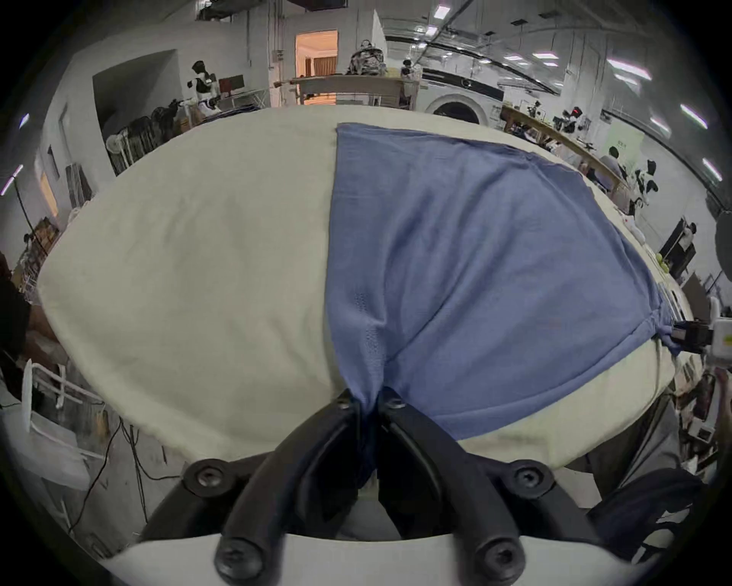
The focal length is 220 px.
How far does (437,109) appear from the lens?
3.515 feet

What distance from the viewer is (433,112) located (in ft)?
3.607

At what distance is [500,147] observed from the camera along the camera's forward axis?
349 mm

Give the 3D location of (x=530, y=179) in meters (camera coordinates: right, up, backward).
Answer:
(0.319, 0.222, -0.307)

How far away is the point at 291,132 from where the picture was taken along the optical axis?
33.6cm

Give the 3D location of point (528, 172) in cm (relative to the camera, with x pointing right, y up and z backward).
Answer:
(34.3, 25.6, -32.9)

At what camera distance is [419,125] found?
0.454 meters

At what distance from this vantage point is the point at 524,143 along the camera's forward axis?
27.57 inches

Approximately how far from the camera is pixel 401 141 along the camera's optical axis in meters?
0.309

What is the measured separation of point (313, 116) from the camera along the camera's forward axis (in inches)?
18.28

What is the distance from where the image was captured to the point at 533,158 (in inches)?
13.96

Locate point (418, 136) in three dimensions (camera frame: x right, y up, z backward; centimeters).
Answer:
(9.9, 29.7, -33.3)
